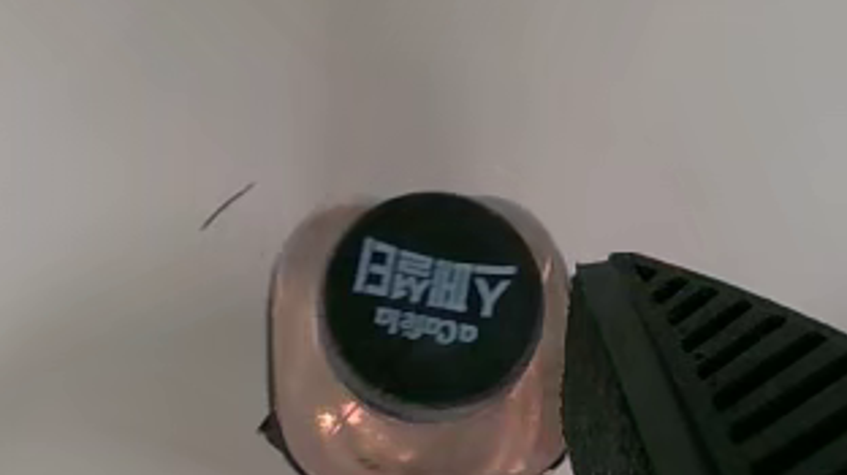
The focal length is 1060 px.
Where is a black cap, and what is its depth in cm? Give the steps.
Position in the image: (430, 302)
Edges: (324, 299), (541, 299)
Span in pixels = 541 - 324 = 217 px
Actual span: about 3.8 cm
Depth = focal length * actual span / span in pixels = 1060 * 3.8 / 217 = 18.6 cm
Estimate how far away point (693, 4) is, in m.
0.38
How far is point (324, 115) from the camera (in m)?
0.37
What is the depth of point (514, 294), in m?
0.18
